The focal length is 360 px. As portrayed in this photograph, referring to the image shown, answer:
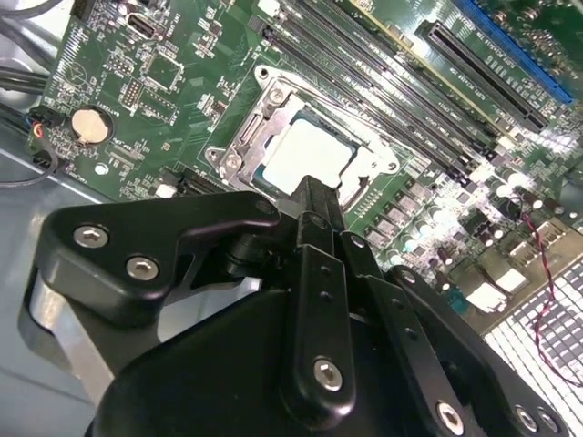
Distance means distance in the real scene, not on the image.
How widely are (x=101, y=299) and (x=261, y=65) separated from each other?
16.3cm

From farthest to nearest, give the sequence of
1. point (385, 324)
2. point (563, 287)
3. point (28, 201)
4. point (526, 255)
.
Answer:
point (526, 255), point (563, 287), point (28, 201), point (385, 324)

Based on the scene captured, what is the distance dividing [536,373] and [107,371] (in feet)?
0.766

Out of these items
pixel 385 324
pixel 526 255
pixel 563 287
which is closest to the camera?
pixel 385 324

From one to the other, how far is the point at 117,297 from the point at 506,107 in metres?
0.223

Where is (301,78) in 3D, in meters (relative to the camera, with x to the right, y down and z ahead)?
(0.007, -0.076, 0.199)

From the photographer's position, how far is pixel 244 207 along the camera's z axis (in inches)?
4.19

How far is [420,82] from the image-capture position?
200 mm

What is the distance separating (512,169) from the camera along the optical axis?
22.3 cm

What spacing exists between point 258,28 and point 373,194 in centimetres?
12.0

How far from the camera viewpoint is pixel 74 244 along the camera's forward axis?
0.067m

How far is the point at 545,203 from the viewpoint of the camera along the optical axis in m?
0.235

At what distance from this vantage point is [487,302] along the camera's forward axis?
240mm

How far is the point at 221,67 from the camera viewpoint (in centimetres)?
19.7

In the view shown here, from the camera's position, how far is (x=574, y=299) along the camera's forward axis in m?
0.207

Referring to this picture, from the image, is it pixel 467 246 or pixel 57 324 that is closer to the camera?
pixel 57 324

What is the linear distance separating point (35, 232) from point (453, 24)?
24.3 centimetres

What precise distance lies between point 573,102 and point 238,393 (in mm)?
240

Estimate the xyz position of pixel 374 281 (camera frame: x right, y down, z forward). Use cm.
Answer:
(2.4, 1.8, 10.1)

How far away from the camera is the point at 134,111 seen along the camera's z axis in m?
0.208

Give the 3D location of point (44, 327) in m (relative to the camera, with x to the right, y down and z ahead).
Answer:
(-0.051, 0.023, 0.075)

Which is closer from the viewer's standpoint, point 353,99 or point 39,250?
point 39,250
